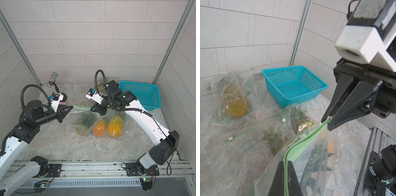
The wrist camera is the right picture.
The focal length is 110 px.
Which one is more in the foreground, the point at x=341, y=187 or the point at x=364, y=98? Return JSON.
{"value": "point at x=364, y=98"}

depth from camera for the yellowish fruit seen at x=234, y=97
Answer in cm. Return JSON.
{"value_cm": 37.7}

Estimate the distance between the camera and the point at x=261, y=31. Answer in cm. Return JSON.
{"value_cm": 56.8}

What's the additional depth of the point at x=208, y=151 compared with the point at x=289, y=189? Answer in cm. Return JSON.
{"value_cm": 26.3}

